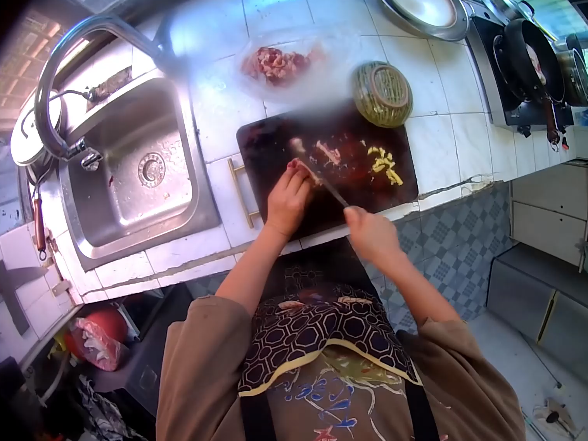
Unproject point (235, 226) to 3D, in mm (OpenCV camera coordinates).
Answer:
(-127, 14, 511)

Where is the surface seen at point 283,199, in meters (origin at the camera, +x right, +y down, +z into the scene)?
(-0.019, -0.038, 0.431)

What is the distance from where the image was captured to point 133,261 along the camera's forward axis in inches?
20.15

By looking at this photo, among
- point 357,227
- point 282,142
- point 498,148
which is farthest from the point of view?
point 498,148

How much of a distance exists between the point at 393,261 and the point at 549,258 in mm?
2404

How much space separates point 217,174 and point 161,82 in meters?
0.29

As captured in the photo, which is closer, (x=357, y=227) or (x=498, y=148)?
(x=357, y=227)

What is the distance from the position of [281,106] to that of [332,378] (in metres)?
0.48

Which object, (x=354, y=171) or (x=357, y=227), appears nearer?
(x=357, y=227)

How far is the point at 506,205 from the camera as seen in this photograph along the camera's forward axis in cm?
135.7

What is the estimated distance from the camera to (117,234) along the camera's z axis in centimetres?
56.7

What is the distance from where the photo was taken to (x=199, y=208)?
1.592 feet

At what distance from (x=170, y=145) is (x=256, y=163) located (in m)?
0.39

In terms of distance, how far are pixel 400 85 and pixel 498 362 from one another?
6.244 feet

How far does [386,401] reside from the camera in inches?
7.28

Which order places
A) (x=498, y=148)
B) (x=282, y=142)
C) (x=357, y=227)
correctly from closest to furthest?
1. (x=357, y=227)
2. (x=282, y=142)
3. (x=498, y=148)

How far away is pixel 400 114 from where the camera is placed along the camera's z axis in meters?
0.42

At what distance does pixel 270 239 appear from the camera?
0.43 meters

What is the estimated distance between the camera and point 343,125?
17.91 inches

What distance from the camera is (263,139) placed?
0.45 metres

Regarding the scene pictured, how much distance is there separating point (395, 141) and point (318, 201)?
0.736 feet

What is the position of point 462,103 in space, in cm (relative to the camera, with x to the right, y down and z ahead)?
(44.0, -32.5, 46.8)
